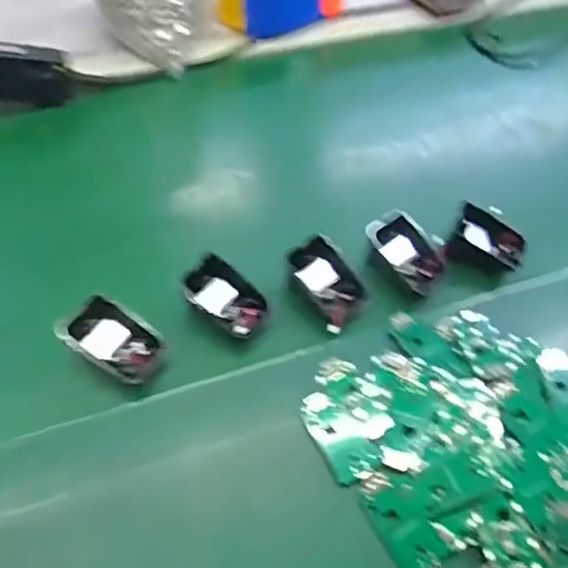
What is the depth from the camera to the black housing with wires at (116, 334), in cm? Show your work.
Edge pixels: (61, 321), (149, 380)
Actual span across the view ~ 7.9 cm
Span in the image = sqrt((149 - 61)**2 + (380 - 321)**2) = 106 px
Focal length ~ 580 px
Depth = focal length * actual span / span in the image = 580 * 7.9 / 106 = 43.2 cm
